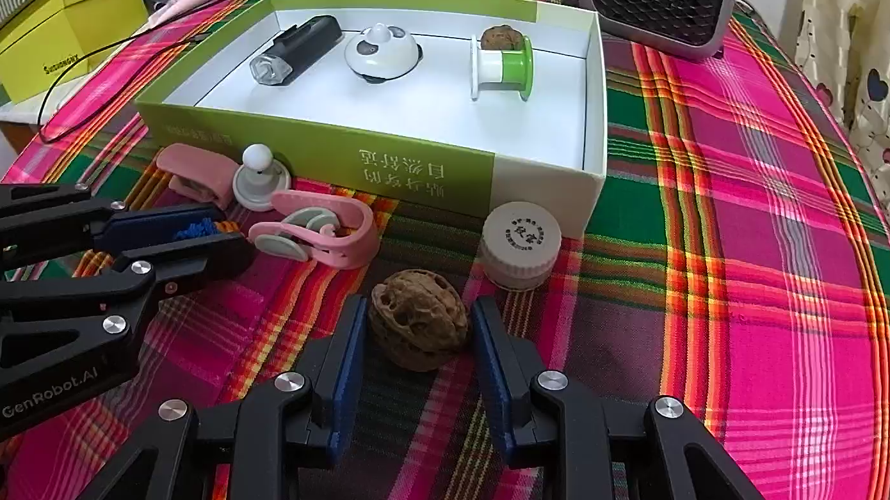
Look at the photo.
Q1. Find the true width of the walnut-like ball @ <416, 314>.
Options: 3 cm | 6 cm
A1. 3 cm

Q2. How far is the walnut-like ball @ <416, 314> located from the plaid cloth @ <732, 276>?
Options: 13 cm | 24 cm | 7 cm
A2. 13 cm

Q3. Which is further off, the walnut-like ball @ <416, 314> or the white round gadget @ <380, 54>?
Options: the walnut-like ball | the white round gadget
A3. the white round gadget

